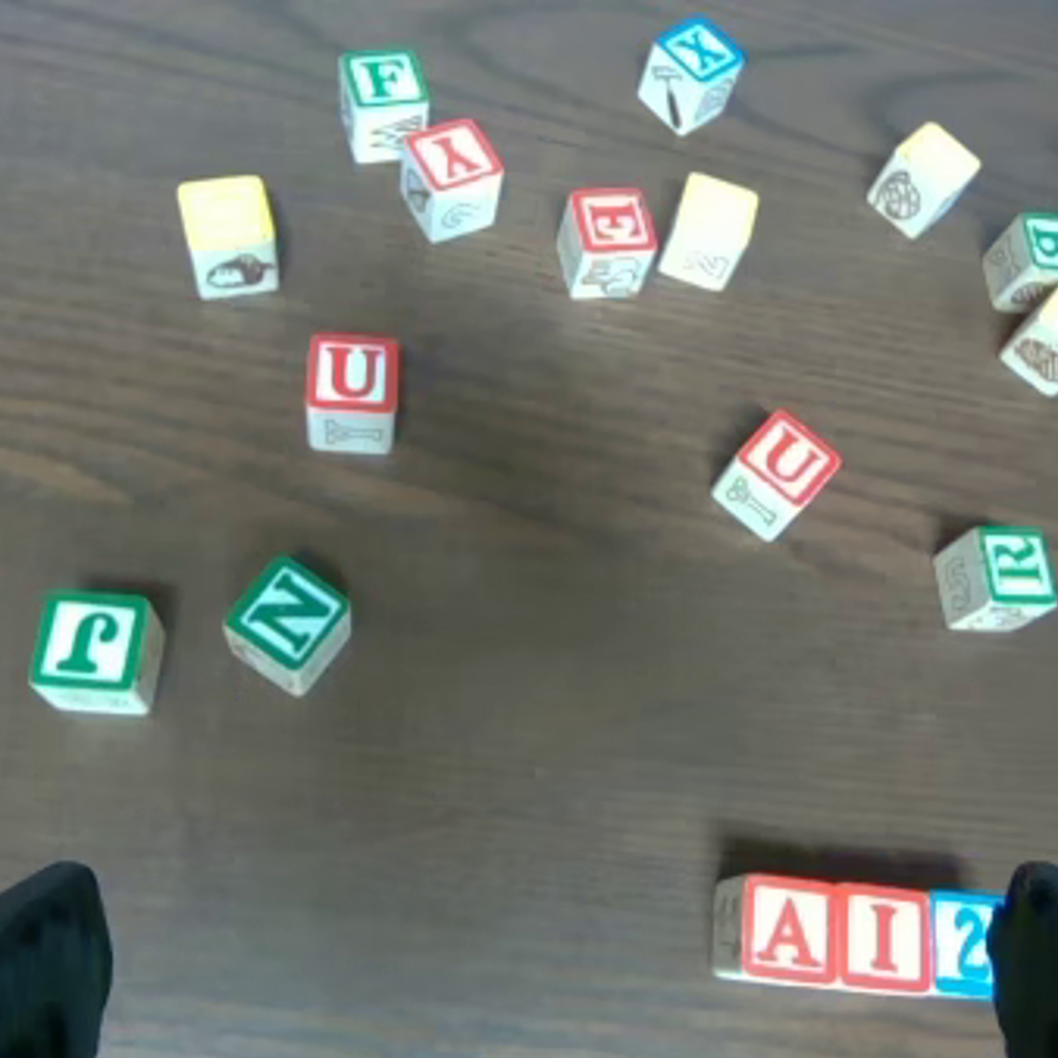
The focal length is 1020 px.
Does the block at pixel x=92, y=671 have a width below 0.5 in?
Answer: No
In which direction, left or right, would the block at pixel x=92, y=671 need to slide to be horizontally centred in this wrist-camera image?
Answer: Right
